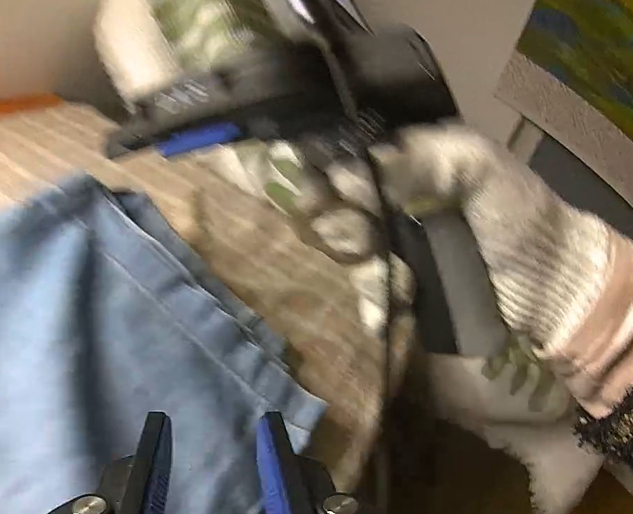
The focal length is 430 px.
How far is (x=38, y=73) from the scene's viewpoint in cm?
46.7

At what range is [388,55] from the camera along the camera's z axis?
140 mm

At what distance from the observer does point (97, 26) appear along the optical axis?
1.644ft

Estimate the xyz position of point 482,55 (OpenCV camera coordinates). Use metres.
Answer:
(0.553, -0.637, 1.198)

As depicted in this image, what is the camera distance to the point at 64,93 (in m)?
0.526

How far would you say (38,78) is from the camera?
1.550 ft

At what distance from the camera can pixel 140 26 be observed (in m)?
0.475

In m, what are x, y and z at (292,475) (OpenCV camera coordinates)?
(-0.004, 0.047, 0.085)

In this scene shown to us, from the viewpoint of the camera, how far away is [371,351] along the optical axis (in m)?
0.353

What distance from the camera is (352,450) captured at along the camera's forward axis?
0.853 feet

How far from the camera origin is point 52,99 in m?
0.509
